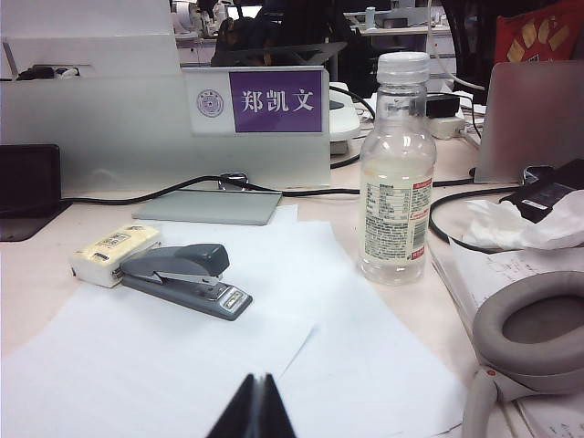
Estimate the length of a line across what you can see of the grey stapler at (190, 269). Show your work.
Actual span: about 6.1 cm
Edges: (179, 304), (199, 243)
Span in pixels = sqrt((199 - 179)^2 + (304 - 243)^2) = 64 px
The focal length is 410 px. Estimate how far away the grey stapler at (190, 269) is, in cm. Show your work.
Distance from the camera = focal length * actual span / span in pixels = 410 * 6.1 / 64 = 39.1 cm
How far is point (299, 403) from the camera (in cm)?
28.3
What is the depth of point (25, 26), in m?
0.701
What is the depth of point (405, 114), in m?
0.338
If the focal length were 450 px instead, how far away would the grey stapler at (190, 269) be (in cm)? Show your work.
Distance from the camera = focal length * actual span / span in pixels = 450 * 6.1 / 64 = 42.9 cm
